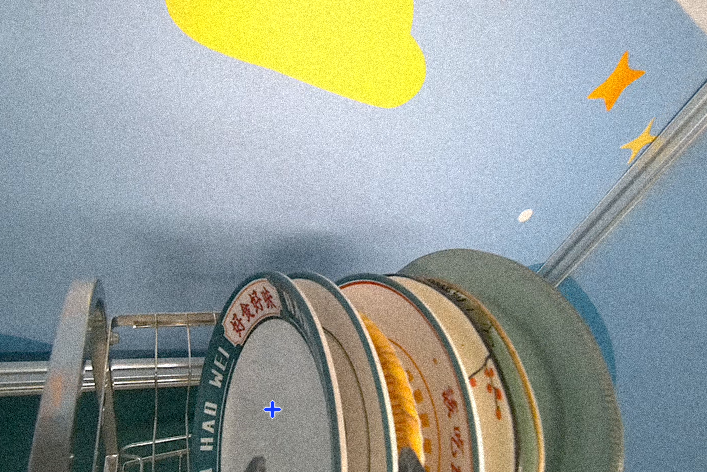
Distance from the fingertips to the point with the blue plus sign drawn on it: 4.9 inches.
